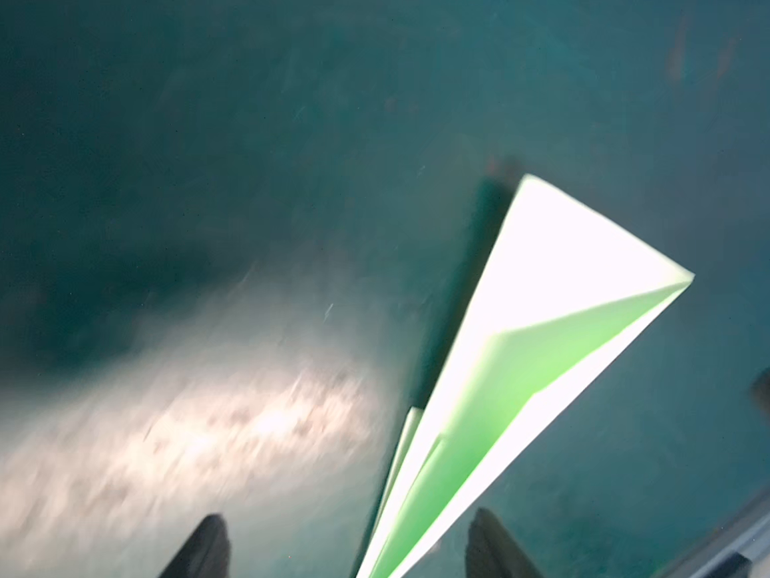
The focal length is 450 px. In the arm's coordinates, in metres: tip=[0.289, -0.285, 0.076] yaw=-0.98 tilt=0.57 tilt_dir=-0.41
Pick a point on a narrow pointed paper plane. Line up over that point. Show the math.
Narrow pointed paper plane: at (575, 286)
Going straight down, the gripper lands at: (250, 384)
Gap right in the picture ≈ 0.157 m
Gap up in the picture ≈ 0.015 m
Picture right, in the arm's axes = (cos(yaw), sin(yaw)) = (cos(-0.98), sin(-0.98)) = (0.557, -0.830)
Picture up, in the arm's axes = (-sin(yaw), cos(yaw)) = (0.830, 0.557)
Move = gap right · picture right + gap up · picture up = 0.157 · (0.557, -0.830) + 0.015 · (0.830, 0.557) = (0.100, -0.122) m
New position = tip + move = (0.289, -0.285) + (0.100, -0.122) = (0.389, -0.407) m
Distance to move = √(0.100² + (-0.122)²) = 0.158 m
Lined up before moving (within 0.02 m)? 0.158 ≥ 0.02, so no
